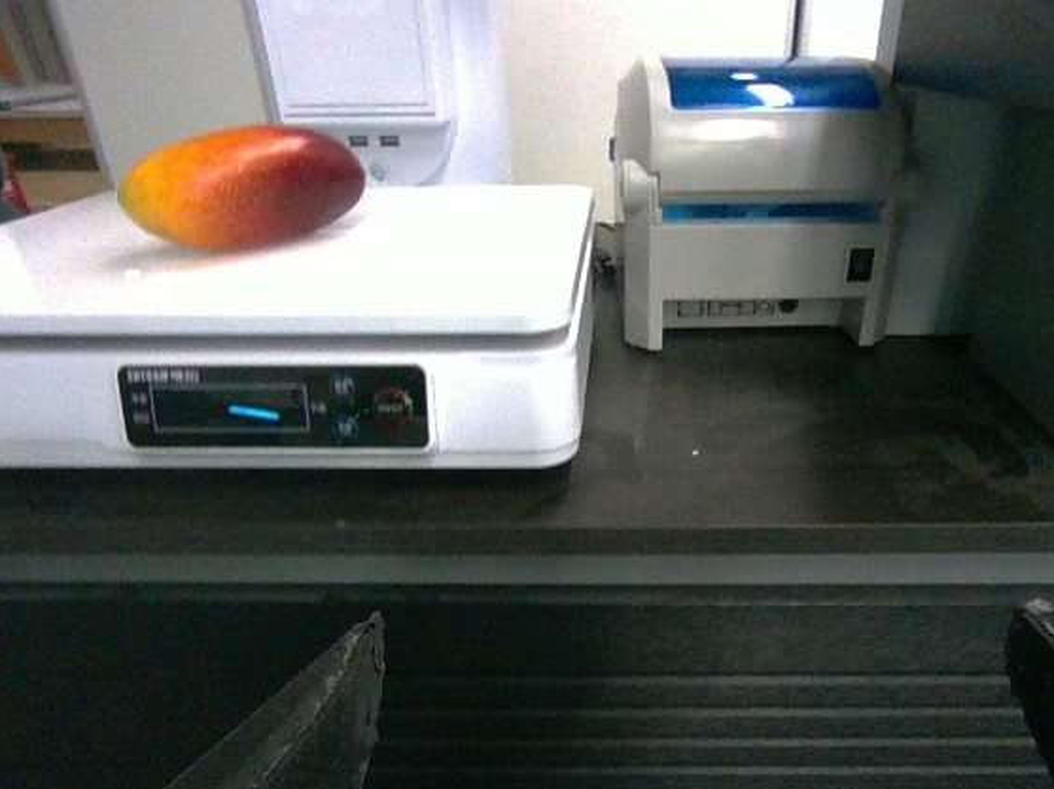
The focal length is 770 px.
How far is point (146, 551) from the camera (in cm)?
33.6
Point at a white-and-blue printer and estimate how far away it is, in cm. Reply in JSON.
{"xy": [757, 199], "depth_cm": 45.9}
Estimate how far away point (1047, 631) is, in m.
0.091
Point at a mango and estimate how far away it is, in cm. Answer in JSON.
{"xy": [245, 186], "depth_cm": 37.2}
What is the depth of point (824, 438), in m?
0.404
